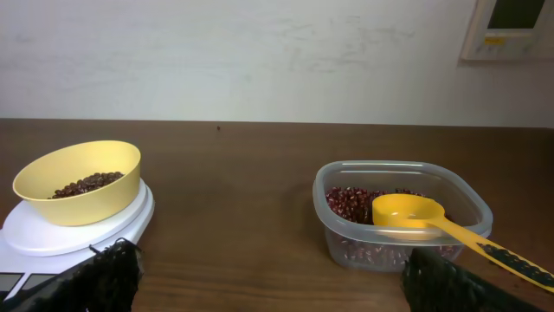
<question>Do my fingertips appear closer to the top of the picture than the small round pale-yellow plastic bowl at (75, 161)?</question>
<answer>No</answer>
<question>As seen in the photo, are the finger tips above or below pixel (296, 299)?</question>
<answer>Above</answer>
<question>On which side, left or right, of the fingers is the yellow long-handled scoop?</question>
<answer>Right</answer>
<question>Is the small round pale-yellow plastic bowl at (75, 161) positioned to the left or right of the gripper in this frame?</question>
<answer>Left</answer>
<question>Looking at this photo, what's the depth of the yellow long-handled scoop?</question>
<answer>276 mm</answer>
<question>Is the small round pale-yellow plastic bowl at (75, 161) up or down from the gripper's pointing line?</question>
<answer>Down</answer>
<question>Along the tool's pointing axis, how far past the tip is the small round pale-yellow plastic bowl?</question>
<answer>238 mm</answer>
